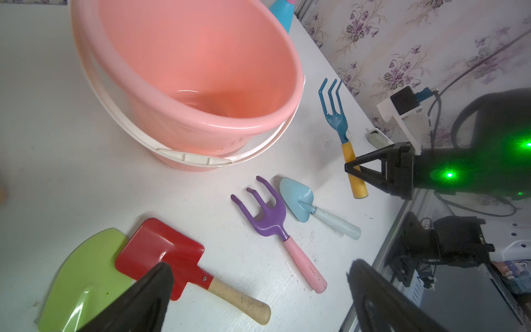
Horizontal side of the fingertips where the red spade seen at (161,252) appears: left
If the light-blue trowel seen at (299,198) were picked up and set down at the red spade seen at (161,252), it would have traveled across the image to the left.
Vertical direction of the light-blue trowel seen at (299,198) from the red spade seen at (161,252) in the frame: up
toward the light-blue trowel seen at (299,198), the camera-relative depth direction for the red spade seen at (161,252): farther
